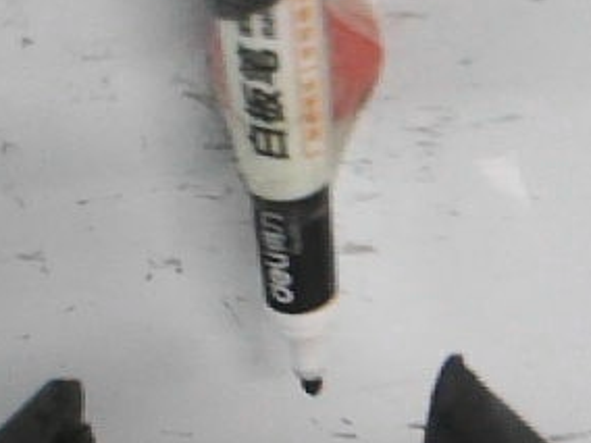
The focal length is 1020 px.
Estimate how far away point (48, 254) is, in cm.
21.4
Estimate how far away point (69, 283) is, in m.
0.220
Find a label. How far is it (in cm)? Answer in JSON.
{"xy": [294, 229], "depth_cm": 17.5}
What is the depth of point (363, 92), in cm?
17.3
